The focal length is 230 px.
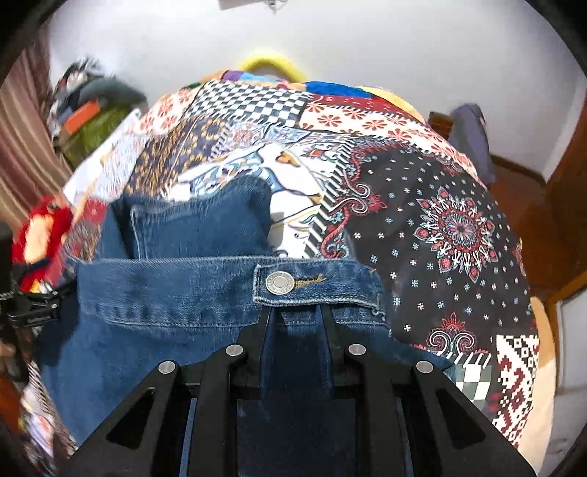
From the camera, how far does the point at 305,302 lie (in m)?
0.117

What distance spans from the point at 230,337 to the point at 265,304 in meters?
0.036

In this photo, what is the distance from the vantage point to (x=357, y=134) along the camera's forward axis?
0.965 ft

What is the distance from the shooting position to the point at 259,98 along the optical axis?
34.3cm

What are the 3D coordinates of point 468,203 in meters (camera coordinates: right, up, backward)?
(0.201, 0.051, -0.202)

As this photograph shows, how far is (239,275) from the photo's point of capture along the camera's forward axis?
0.429 feet

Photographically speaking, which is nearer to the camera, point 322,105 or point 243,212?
point 243,212

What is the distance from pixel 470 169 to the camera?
28.1cm

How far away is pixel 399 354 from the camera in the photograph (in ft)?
0.389

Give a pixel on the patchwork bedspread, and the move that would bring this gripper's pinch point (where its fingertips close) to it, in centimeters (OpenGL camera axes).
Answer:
[440,206], offset (15.5, 8.1, -7.4)

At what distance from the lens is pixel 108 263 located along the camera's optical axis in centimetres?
12.3

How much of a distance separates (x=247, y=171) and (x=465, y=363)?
26.9 cm

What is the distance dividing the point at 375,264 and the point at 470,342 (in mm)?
112

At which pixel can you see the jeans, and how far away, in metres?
(165, 294), 0.126 metres

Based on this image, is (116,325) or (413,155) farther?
(413,155)

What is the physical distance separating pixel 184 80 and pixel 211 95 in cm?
104.6

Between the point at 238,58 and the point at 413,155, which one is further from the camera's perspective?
the point at 238,58

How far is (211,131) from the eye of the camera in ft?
1.065

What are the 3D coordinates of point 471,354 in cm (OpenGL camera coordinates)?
(14.4, -8.8, -12.7)
